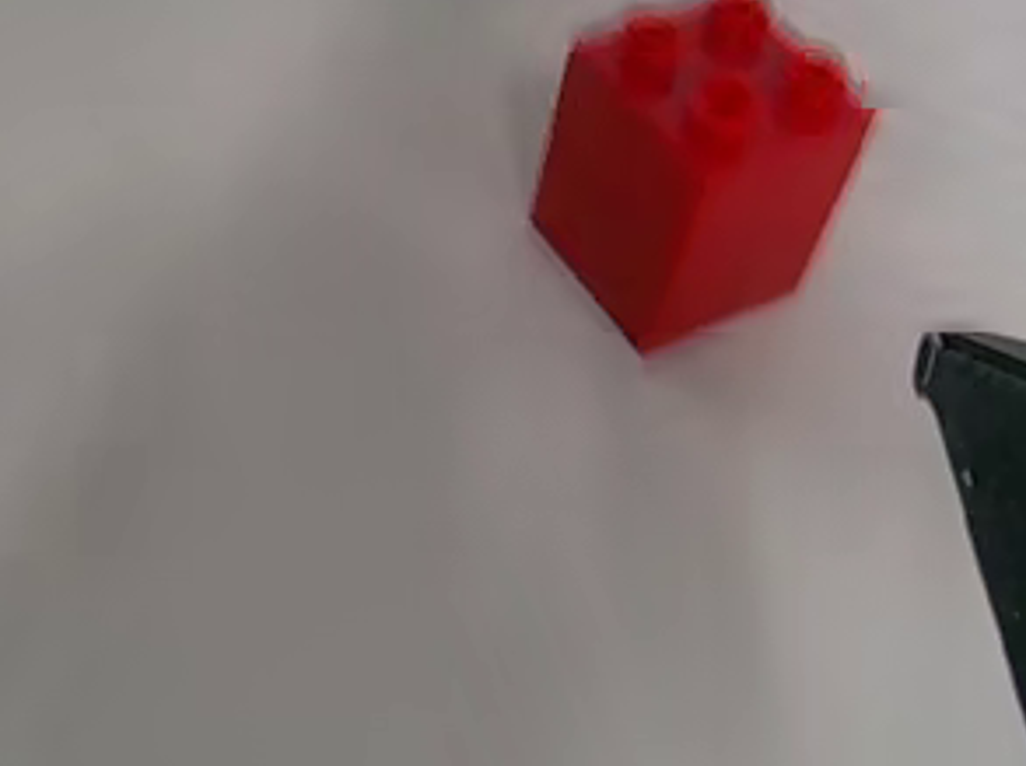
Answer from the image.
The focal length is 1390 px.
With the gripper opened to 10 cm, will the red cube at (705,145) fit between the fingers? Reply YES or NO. YES
